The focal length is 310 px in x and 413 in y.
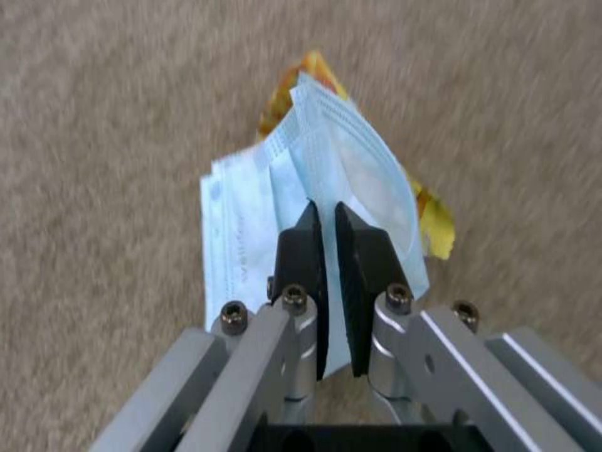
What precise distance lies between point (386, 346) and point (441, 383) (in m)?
0.02

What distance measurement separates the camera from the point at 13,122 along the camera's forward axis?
0.612 feet

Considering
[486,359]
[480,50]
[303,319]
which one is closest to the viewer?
[486,359]

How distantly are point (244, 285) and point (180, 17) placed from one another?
15.0cm

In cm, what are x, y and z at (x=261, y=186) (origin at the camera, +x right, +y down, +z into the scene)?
(-2.1, -1.5, 15.4)

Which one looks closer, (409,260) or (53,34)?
(409,260)

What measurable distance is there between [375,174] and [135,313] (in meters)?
0.13

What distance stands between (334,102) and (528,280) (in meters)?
0.12

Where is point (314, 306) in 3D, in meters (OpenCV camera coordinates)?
(0.004, 0.018, 0.091)

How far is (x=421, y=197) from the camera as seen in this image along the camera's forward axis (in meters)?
0.15

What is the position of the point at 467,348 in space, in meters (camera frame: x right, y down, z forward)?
(0.038, 0.021, 0.069)

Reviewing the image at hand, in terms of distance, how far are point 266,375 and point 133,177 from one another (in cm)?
14.5

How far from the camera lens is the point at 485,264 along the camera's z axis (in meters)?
0.15

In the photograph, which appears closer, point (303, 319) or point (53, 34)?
point (303, 319)

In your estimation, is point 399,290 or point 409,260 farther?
point 409,260

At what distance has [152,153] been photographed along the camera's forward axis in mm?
176

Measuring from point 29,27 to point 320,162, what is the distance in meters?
0.23

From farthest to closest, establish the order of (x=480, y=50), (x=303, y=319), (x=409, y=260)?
(x=480, y=50)
(x=409, y=260)
(x=303, y=319)

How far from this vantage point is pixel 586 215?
15.4 cm

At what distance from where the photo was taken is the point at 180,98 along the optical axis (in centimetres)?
18.6

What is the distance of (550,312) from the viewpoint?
0.14 m

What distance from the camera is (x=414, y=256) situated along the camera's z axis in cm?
14.6

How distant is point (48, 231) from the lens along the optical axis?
0.17 metres
